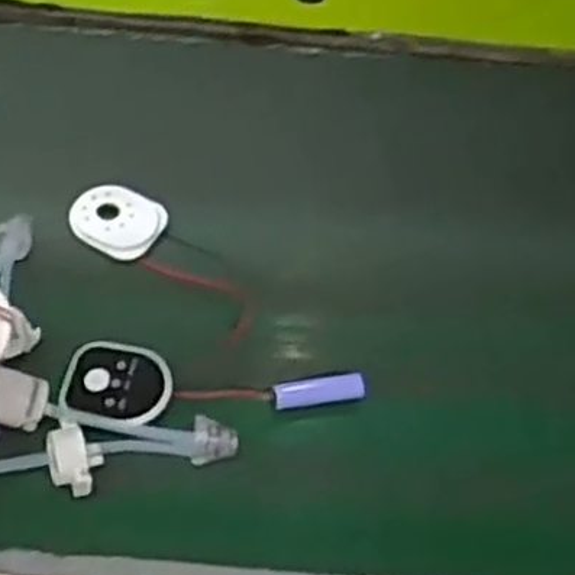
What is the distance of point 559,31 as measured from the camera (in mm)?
808

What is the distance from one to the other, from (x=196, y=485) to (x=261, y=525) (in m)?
0.041

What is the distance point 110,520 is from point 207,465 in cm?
5.8

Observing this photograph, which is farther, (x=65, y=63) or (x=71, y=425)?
(x=65, y=63)

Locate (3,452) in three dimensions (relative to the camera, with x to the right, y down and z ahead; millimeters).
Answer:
(-148, 86, 508)

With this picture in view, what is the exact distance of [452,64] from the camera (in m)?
0.777

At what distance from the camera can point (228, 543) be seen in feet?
1.749

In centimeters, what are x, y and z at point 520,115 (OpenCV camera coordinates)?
(18.2, -13.6, 79.3)

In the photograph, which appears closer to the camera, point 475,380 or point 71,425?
point 71,425

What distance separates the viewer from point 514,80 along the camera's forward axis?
2.549 ft

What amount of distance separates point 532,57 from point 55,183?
37.6cm

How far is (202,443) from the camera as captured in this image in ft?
1.713

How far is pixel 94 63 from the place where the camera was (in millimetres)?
738

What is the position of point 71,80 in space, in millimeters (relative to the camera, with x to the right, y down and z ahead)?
(-165, -159, 736)

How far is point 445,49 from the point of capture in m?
0.769

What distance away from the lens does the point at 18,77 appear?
2.382 ft

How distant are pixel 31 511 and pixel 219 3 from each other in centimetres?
42.9

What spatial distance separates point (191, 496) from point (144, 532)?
3.1 centimetres

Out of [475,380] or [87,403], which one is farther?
[475,380]

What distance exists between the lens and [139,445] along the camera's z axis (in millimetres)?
518
